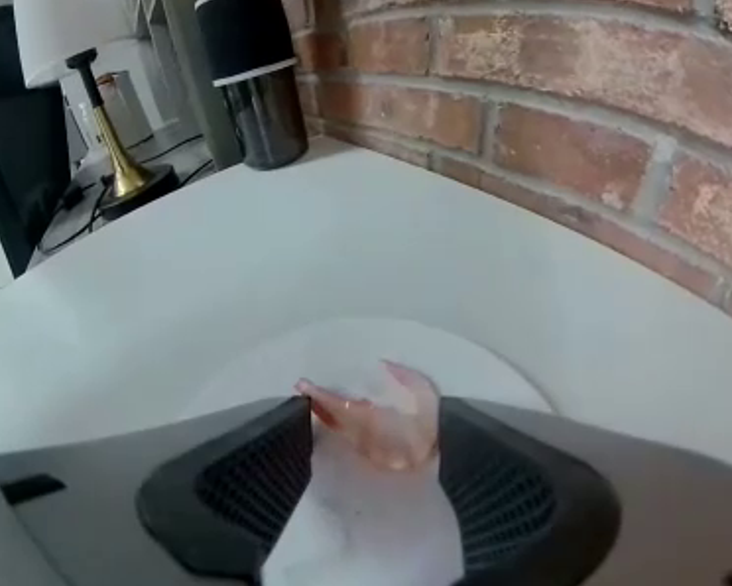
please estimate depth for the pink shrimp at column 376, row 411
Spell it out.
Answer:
five inches
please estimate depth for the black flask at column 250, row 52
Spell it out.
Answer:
eight inches
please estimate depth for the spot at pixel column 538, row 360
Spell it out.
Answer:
five inches
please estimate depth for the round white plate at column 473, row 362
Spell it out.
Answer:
five inches
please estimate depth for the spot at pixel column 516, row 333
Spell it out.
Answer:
five inches
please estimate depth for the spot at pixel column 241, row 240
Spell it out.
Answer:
nine inches
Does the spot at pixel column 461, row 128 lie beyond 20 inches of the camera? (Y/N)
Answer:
N
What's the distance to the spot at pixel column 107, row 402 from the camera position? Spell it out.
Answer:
five inches
